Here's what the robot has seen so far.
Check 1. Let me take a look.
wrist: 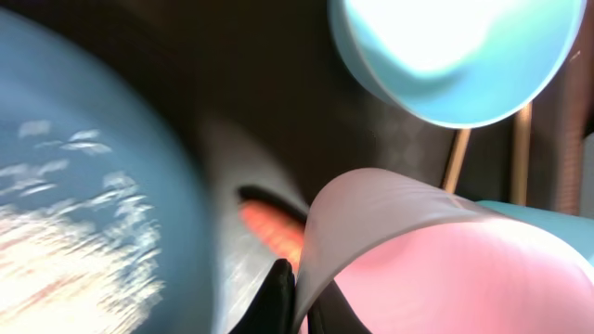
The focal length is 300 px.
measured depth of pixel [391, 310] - 0.12m
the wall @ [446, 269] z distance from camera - 0.12m
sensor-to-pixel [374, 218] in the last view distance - 0.08m
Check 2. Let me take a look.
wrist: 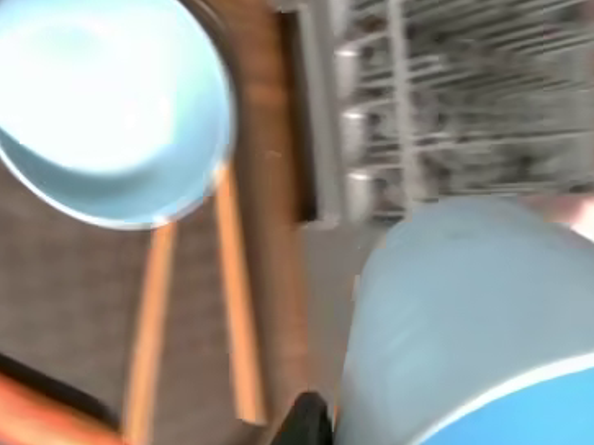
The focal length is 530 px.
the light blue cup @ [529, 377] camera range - 0.06m
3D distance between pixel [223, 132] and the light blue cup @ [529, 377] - 0.24m
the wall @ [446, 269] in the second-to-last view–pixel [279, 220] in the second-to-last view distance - 0.08m
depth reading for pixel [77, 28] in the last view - 0.27m
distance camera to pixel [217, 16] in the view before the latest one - 0.15m
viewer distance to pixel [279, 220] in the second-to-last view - 0.17m
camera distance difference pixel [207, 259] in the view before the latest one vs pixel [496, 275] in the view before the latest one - 0.06m
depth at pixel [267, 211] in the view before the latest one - 0.17m
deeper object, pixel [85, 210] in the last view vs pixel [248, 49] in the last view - pixel [248, 49] in the last view
